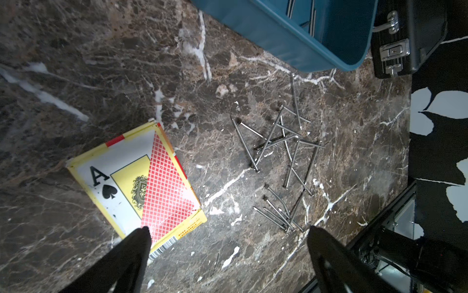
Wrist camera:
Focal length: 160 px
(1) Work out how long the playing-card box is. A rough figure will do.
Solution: 101 mm
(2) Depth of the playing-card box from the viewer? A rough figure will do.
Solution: 132 mm
